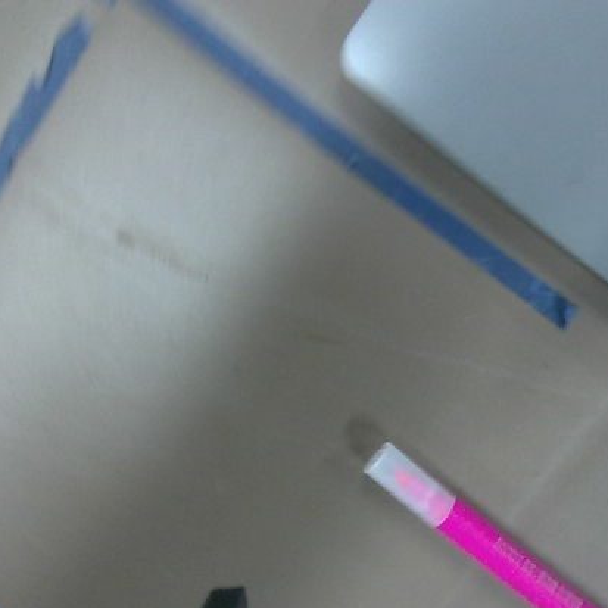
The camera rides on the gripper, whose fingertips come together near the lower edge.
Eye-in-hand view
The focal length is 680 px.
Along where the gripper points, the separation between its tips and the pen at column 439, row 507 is 106 mm.
